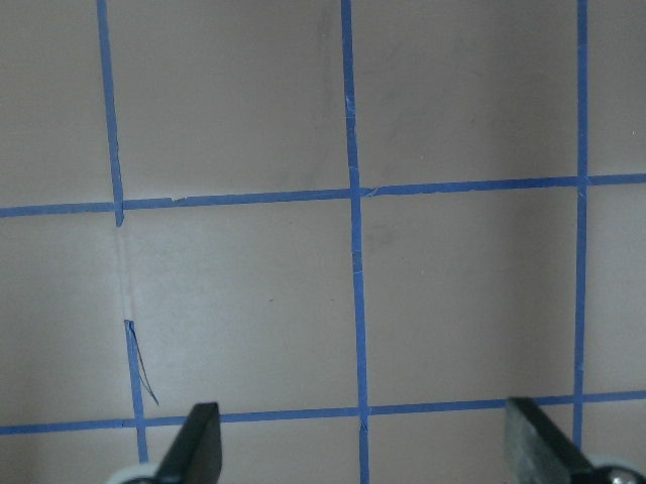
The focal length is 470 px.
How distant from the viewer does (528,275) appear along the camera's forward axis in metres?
0.501

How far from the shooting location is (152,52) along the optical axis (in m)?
0.469

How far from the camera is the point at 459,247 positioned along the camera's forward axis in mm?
497

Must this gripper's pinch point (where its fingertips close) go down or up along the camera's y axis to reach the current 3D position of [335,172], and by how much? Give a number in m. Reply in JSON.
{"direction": "up", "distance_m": 0.129}

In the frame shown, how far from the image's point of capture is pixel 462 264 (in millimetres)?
499

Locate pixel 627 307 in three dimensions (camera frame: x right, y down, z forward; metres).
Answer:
(0.327, 0.070, 0.506)

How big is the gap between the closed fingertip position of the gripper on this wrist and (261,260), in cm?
34.7

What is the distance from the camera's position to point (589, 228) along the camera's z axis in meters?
0.496

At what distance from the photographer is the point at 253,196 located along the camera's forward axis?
1.601ft

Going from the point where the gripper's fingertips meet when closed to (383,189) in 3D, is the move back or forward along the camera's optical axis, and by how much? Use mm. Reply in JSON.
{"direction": "forward", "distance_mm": 328}

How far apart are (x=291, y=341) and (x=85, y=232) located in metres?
0.245

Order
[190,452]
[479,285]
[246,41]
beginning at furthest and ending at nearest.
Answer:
[479,285] → [246,41] → [190,452]

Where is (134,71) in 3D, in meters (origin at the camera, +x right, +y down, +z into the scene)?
(-0.191, -0.172, 0.471)

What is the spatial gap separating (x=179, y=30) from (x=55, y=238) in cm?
25.0

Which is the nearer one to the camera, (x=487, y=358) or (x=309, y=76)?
(x=309, y=76)

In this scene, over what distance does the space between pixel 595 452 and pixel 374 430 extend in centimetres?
25.1

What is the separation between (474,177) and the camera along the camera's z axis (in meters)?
0.488

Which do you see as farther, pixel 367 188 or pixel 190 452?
pixel 367 188

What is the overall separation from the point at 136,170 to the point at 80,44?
0.443 ft

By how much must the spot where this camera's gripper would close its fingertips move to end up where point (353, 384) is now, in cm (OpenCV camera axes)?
(2.0, 9.9, 35.4)

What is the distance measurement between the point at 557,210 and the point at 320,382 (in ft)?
1.025

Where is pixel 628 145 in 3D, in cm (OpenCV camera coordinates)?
(31.5, -10.0, 48.6)

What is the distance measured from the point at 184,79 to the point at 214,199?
124mm

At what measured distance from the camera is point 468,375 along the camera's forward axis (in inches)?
20.23

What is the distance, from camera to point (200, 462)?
12.2cm

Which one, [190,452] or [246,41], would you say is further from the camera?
[246,41]

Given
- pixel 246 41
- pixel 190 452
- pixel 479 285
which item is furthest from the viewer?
pixel 479 285
